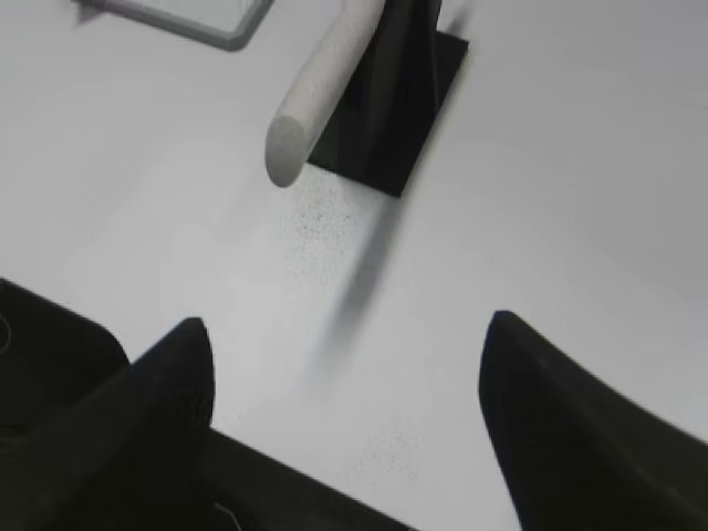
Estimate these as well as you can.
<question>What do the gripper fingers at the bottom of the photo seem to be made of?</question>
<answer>Dark plastic or rubber</answer>
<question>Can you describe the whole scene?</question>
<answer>A smooth white surface fills most of the view, with a black object and a pale bar with a slanted, flat end near the top. Part of a grey frame shows in the upper left corner, and small dark specks are scattered on the surface. Two dark gripper fingers reach in from the bottom.</answer>
<question>How much farther off is the surface at (657, 77) than the surface at (289, 376) (centimetres)?</question>
<answer>10.9 cm</answer>
<question>Estimate the camera's range to the surface at (688, 235). Answer in centimetres.</question>
<answer>37.6 cm</answer>
<question>Give me the range from the camera to the surface at (394, 160). Answer in centimetres.</question>
<answer>39.1 cm</answer>
<question>Checking: how far is the stand seen at (399, 100) from my camera right now (centimetres)?</question>
<answer>39.5 cm</answer>
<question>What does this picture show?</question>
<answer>A gripper's view of a white surface with a pale, rounded bar next to an upright black object on a flat base.</answer>
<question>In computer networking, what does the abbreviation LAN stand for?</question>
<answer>Local area network</answer>
